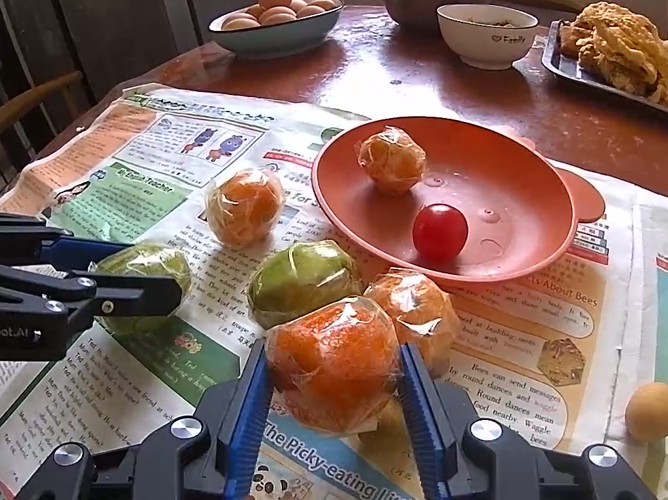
Query: If you swept your eyes down from the top edge of the picture, which of the green fruit at (301,278) or the orange fruit at (334,361) would you come to first?
Result: the green fruit
Query: Which direction, left or right as seen in the image, should the small tan round fruit at (651,415) be nudged to get it closer to the red cherry tomato at (439,228)?
Result: left
Query: If the robot finishes with the red cherry tomato at (439,228) and moves on to the small tan round fruit at (651,415), is its sideways motion in the image to the left or right?
Result: right
Query: Assuming grippers parked at each side edge of the image and the closer one picks things up, will the left gripper pick up the shallow orange plastic dish at (523,207)?
Result: no
